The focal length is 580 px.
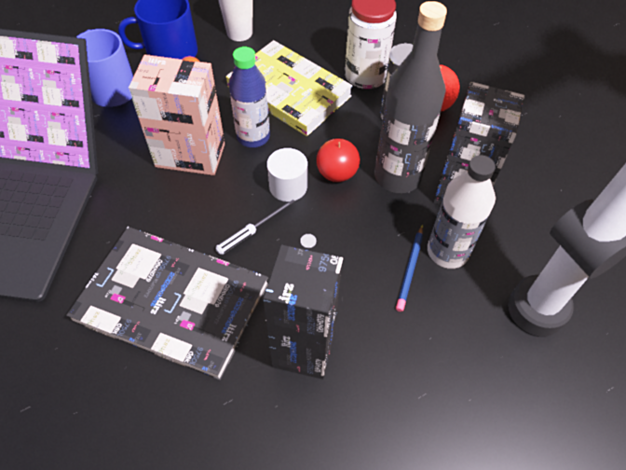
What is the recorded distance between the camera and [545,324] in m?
0.740

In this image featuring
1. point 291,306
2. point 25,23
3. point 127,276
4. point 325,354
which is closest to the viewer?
point 291,306

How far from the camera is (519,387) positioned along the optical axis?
2.394ft

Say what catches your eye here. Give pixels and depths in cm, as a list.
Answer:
- box (179, 113): 80.4 cm
- book (299, 88): 98.4 cm

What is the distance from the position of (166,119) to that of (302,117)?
0.755 ft

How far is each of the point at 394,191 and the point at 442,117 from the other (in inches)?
7.46

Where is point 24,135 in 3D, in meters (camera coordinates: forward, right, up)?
(0.878, -0.430, 0.148)

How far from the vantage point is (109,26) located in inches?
43.28

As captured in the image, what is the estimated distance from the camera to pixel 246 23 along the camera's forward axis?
1.055 meters

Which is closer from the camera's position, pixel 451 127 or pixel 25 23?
pixel 451 127

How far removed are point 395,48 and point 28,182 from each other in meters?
0.590

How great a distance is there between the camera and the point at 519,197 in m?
0.894

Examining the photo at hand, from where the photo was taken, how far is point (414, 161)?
2.736 ft

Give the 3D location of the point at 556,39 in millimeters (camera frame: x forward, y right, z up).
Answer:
(1101, 471, 377)

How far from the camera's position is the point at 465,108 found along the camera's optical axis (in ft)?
2.436

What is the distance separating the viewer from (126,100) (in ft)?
3.250

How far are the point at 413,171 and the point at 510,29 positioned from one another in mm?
468
